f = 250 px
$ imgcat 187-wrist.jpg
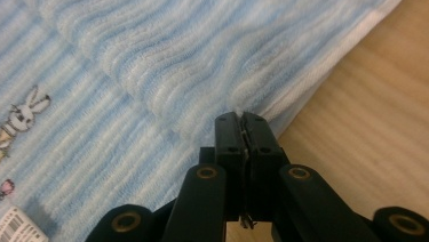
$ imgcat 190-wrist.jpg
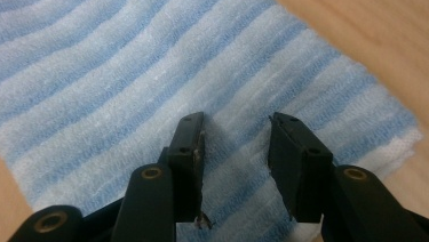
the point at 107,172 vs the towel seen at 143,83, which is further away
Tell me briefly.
The towel seen at 143,83 is deeper.
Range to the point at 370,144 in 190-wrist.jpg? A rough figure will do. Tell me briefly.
It's about 4 inches away.
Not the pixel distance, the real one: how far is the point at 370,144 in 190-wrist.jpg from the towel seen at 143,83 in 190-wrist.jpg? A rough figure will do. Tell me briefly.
Looks like 4 inches.
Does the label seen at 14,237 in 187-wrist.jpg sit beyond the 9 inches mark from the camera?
Nope.
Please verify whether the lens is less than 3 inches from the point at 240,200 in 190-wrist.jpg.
Nope.
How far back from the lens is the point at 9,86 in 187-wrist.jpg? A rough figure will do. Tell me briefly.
Roughly 6 inches.
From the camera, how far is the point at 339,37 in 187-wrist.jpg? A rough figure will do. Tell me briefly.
About 5 inches.
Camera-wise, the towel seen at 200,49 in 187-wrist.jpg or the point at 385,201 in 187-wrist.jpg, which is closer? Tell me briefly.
The point at 385,201 in 187-wrist.jpg, it seems.
